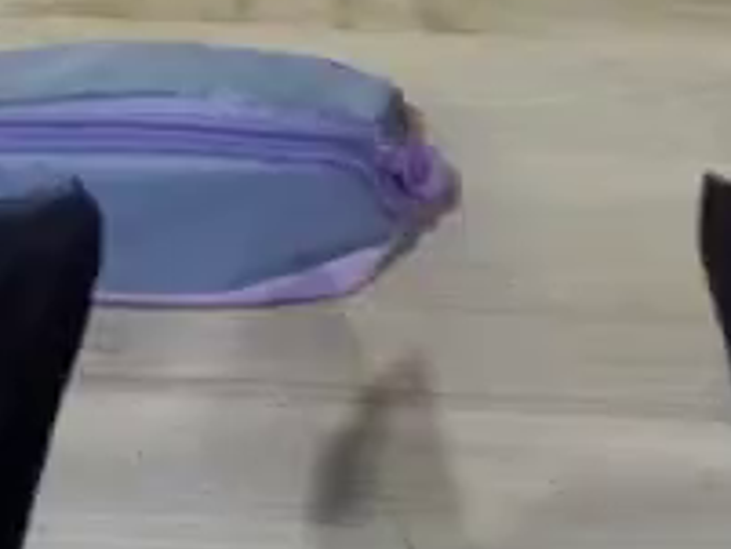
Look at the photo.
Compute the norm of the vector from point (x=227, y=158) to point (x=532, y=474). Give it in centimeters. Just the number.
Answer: 15.5
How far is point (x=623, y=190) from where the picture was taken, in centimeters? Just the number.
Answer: 47.1
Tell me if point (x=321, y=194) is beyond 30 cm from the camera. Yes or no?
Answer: yes
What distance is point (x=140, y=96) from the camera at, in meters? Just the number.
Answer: 0.384
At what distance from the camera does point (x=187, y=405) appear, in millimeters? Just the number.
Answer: 464
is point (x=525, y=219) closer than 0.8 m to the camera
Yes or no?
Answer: yes
